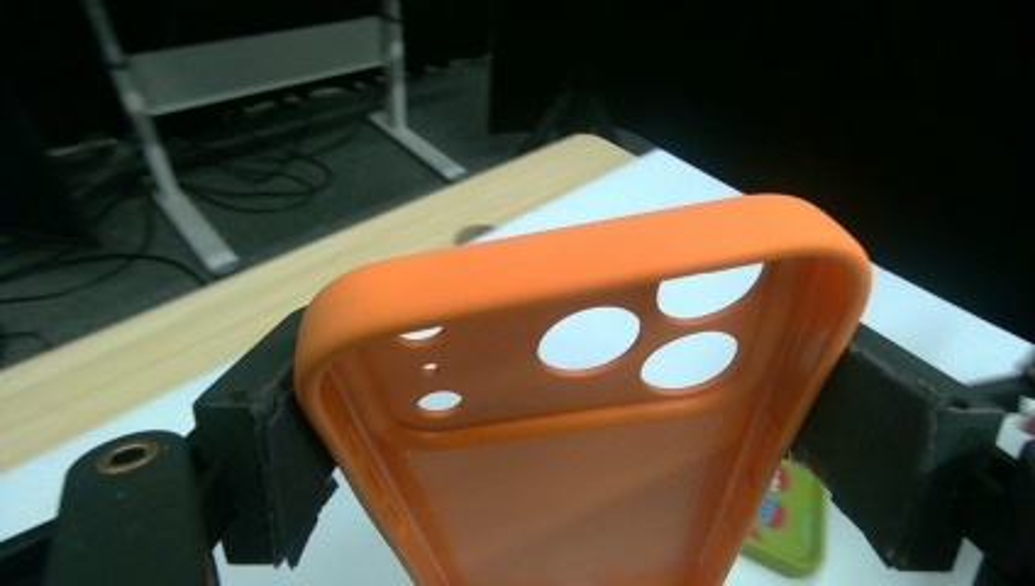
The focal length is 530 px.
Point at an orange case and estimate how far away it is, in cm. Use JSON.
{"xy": [587, 477], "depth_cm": 9.7}
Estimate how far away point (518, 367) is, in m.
0.079
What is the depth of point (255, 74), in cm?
148.1
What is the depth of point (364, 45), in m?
1.620
